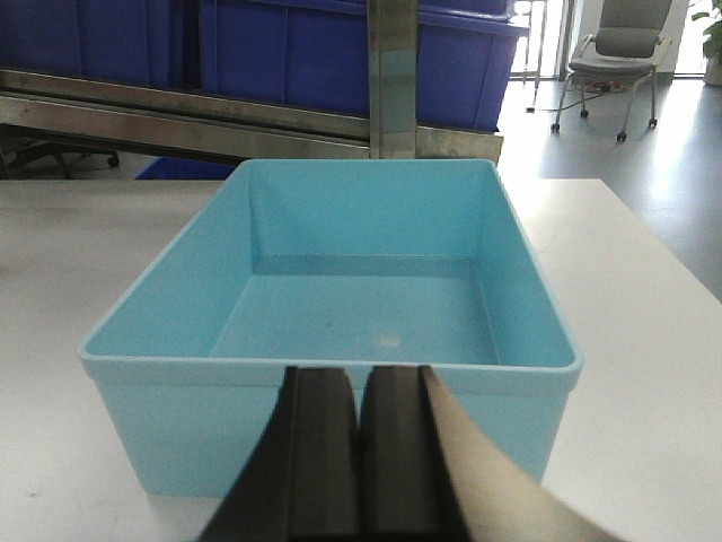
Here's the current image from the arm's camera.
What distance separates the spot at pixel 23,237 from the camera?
63.9 centimeters

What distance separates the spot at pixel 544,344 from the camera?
30.6 centimeters

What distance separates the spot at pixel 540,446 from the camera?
27.9 centimeters

